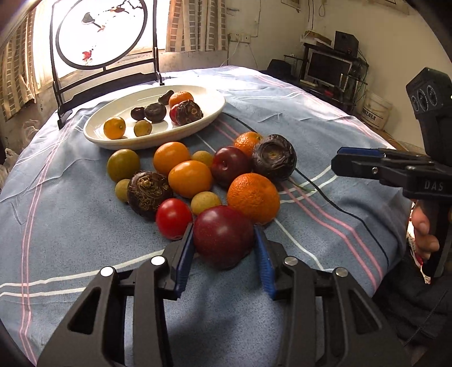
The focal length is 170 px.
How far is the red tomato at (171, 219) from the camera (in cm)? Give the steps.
Real size ≈ 2.9 cm
Endpoints: (161, 235), (183, 201)
Size in the image = √((183 − 161)² + (235 − 201)²) = 40 px
Distance from the camera = focal length × real size / size in the image = 170 × 2.9 / 40 = 12.3 cm
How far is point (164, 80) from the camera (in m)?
0.554
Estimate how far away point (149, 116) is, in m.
0.249
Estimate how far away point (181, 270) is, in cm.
7.4
